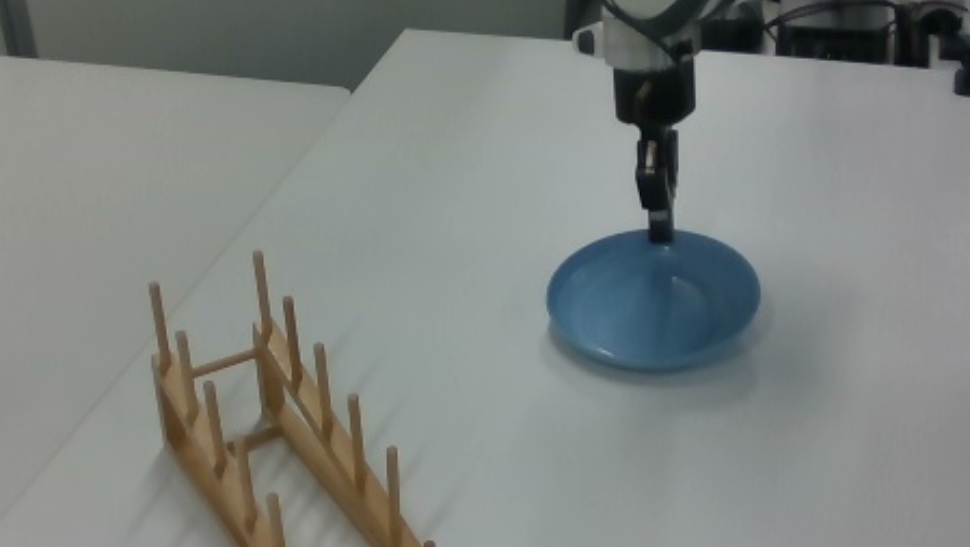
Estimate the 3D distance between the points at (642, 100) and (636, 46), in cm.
5.3
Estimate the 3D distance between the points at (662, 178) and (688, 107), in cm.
7.2
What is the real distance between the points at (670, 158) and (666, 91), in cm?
7.1
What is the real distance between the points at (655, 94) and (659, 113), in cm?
1.9
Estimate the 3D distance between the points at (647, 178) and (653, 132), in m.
0.043
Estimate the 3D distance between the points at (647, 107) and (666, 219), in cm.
12.2
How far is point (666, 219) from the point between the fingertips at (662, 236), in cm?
3.0
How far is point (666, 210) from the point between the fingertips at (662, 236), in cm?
3.7
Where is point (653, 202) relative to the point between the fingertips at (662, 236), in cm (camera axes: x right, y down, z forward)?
-2.1, -2.8, -4.9
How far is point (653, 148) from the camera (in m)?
1.252
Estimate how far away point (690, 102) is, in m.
1.245
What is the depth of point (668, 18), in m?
1.080
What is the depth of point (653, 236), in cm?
131.7
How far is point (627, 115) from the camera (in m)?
1.255
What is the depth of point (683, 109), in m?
1.241
